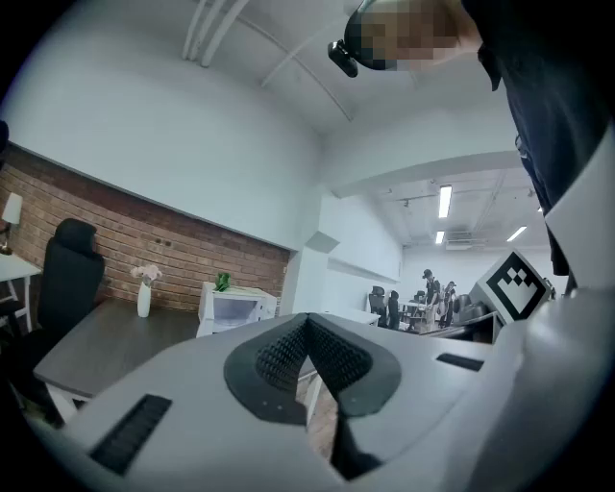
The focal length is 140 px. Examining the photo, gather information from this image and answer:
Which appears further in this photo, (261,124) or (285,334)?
(261,124)

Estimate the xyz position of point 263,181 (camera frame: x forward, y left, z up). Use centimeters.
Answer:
(116.5, 37.3, 54.6)

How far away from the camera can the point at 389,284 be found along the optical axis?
4.266 m

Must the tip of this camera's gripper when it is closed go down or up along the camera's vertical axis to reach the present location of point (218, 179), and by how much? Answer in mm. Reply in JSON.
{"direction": "up", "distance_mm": 522}

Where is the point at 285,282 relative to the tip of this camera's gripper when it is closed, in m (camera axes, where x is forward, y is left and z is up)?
(1.316, 0.221, -0.328)

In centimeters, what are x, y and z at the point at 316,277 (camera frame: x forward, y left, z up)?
(149.2, -10.0, -34.6)

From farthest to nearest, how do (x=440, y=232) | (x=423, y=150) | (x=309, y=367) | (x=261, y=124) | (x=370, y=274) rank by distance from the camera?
(x=440, y=232) > (x=370, y=274) > (x=261, y=124) > (x=423, y=150) > (x=309, y=367)

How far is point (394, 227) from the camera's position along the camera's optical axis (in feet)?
13.249

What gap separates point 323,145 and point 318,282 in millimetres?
1831

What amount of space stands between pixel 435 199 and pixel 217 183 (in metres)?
3.737

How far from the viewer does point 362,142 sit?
4.435ft

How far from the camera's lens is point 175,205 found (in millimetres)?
700

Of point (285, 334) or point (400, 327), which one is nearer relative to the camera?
point (285, 334)

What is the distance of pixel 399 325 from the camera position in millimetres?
2078

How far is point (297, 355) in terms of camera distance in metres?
0.085

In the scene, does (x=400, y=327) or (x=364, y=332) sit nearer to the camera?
(x=364, y=332)

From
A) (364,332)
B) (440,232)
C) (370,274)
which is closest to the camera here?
(364,332)

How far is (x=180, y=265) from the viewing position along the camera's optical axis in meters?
0.809

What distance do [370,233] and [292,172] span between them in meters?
2.052

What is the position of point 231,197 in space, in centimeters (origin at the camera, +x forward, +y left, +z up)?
(96.7, 55.7, 34.5)

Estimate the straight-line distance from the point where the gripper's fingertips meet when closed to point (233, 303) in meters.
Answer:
1.039

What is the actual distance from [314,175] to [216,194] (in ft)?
3.798

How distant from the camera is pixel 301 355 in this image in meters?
0.089

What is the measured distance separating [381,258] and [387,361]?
3.590 metres

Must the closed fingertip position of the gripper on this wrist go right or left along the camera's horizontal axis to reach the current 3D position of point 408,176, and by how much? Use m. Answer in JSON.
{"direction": "right", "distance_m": 0.890}

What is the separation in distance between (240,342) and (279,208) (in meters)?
1.286

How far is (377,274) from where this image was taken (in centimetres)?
307.6
